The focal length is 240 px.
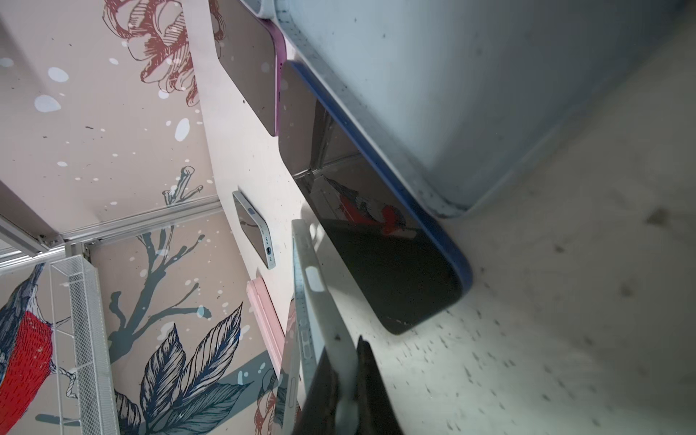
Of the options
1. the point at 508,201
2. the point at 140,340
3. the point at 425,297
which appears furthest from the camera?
the point at 140,340

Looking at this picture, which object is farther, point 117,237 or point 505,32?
point 117,237

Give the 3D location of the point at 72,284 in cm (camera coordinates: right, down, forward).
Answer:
(-62.2, 14.7, 55.5)

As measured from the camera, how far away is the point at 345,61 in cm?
11.1

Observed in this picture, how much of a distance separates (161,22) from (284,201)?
42.5 cm

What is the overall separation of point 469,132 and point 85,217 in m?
0.898

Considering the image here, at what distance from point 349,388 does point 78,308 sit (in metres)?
0.773

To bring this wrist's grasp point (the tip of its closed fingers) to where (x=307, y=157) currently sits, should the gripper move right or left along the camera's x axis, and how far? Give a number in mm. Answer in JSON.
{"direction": "left", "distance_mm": 25}

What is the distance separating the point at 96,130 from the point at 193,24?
321mm

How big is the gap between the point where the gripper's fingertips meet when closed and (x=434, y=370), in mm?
57

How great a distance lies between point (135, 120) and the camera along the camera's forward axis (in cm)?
51.8

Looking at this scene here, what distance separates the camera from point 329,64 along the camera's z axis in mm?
121

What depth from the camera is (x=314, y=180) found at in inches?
6.16

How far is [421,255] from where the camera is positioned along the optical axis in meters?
0.099

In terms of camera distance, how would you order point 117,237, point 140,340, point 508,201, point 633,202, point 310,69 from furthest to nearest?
point 117,237 > point 140,340 > point 310,69 > point 508,201 > point 633,202

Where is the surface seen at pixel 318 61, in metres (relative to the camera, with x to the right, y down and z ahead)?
(-0.014, -0.073, 0.125)

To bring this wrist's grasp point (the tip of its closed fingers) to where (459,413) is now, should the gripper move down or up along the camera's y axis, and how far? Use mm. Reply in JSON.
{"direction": "down", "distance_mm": 38}

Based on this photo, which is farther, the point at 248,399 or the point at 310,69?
the point at 248,399

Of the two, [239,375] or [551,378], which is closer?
[551,378]

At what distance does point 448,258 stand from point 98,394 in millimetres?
753

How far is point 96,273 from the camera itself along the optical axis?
0.577 m

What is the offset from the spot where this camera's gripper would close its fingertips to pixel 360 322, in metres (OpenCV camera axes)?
(0.010, 0.022, 0.082)

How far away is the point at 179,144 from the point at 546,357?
2.431 feet

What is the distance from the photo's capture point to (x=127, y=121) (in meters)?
0.512

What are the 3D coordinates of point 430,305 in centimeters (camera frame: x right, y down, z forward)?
(3.6, 3.6, 10.4)

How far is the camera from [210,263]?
733mm

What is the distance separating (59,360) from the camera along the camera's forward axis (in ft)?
1.772
